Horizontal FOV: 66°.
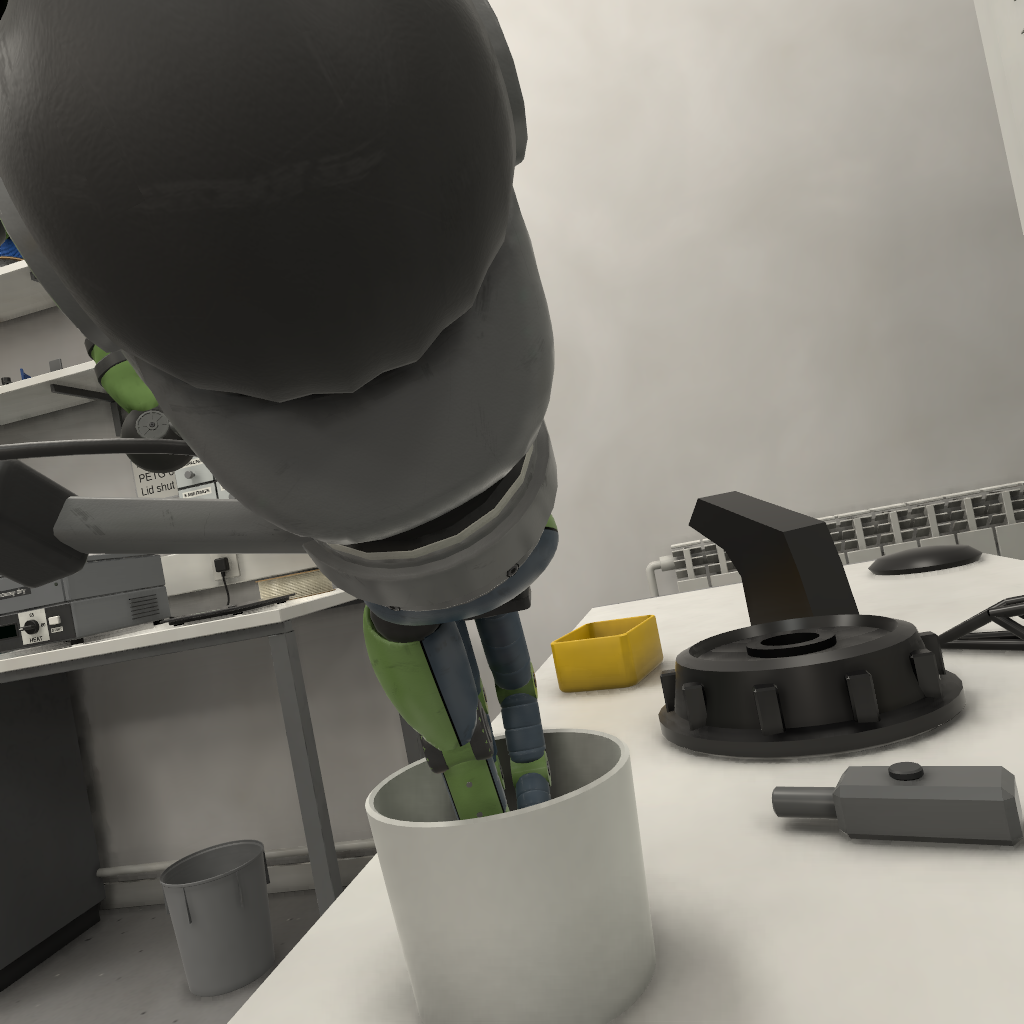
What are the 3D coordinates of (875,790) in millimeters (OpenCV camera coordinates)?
(158, 121, 343)

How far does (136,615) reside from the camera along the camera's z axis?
2.010m

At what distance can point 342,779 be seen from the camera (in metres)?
2.290

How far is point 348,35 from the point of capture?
9.6cm

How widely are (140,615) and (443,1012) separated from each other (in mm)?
1994

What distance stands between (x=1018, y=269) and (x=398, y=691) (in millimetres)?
2152

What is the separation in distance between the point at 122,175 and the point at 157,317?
1.9 centimetres

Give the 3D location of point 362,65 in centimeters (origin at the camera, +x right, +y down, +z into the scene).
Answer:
(-1.8, -5.5, 9.7)

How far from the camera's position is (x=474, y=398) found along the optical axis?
15.5 centimetres

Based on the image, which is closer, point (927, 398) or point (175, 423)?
point (175, 423)

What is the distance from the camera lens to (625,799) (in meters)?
0.275

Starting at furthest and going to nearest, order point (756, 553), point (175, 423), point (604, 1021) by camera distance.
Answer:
1. point (756, 553)
2. point (604, 1021)
3. point (175, 423)

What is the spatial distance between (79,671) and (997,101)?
105.36 inches

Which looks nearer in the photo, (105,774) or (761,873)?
(761,873)

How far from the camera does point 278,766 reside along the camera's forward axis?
91.91 inches

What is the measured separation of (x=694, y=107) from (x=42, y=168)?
7.380ft

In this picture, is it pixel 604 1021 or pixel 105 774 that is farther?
pixel 105 774

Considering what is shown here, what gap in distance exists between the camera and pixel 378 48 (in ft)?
0.319

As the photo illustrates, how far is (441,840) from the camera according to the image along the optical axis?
0.252 metres

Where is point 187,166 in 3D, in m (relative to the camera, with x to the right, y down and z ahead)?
(-0.039, -0.041, 0.094)

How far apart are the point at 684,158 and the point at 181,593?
1862 mm

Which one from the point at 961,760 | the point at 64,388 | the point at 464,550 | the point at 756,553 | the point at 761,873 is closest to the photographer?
the point at 464,550

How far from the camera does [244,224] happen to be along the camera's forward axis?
98mm
